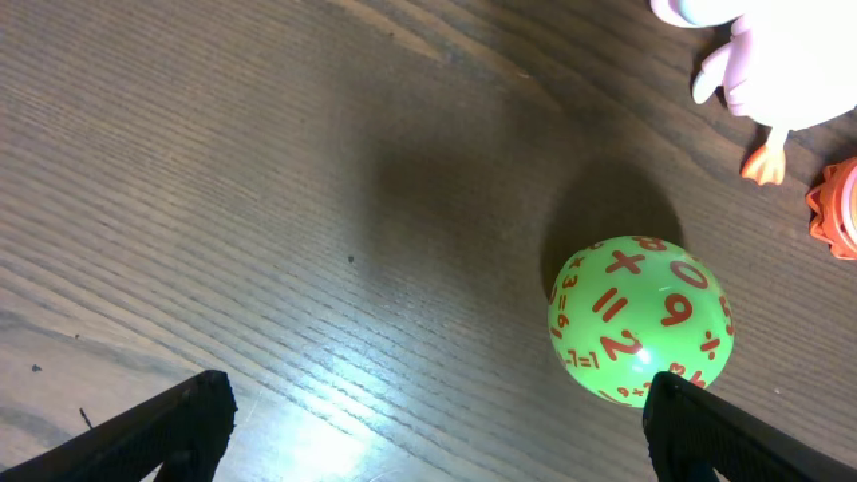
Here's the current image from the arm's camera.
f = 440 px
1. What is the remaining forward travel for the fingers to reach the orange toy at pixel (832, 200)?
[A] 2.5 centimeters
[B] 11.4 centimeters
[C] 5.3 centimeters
[B]
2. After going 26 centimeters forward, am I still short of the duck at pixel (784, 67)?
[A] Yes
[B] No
[B]
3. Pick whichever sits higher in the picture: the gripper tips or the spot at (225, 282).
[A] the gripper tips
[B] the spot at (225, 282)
[B]
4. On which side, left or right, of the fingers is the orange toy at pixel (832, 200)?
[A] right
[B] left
[A]
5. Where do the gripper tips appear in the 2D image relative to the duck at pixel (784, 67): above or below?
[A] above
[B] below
[B]
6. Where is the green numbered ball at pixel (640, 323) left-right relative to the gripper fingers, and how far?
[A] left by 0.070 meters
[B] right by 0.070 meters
[B]
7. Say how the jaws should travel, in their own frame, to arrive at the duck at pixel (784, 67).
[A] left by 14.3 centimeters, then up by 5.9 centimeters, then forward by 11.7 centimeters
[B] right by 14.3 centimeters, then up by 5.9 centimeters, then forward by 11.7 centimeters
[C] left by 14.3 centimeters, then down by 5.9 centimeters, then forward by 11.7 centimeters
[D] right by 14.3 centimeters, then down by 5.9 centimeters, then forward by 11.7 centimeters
[B]
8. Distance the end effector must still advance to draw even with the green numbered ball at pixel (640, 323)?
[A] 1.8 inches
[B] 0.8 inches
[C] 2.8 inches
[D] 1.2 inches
[A]
